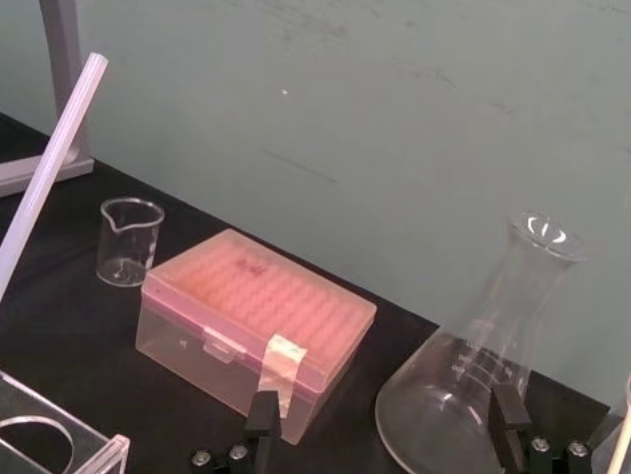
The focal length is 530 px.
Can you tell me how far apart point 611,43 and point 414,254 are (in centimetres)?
34.2

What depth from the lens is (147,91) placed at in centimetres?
77.6

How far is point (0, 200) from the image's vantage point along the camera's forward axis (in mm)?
407

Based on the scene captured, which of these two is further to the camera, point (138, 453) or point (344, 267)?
point (344, 267)

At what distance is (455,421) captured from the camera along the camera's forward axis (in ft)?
0.941

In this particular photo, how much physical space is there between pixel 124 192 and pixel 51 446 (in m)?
0.263

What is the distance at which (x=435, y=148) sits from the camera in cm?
64.4

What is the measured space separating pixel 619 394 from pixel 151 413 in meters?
0.616

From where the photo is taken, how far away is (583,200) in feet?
1.947

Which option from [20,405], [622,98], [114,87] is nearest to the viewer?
[20,405]

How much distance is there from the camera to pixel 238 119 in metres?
0.736

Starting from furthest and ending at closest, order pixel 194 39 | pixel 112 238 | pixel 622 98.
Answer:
pixel 194 39
pixel 622 98
pixel 112 238

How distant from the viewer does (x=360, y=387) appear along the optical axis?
34.2cm

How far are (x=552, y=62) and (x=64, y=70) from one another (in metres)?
0.483

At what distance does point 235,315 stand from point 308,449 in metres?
0.083

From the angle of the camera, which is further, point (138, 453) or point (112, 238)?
point (112, 238)

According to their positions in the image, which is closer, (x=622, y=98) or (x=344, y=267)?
(x=622, y=98)

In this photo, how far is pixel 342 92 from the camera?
666mm

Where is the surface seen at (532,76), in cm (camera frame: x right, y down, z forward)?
(24.6, -18.1, 57.0)

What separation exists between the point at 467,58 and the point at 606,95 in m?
0.158

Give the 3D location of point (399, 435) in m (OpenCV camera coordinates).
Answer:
(0.048, 0.112, 0.297)

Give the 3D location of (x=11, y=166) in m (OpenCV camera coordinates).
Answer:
(-0.237, -0.056, 0.424)

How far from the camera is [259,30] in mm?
678
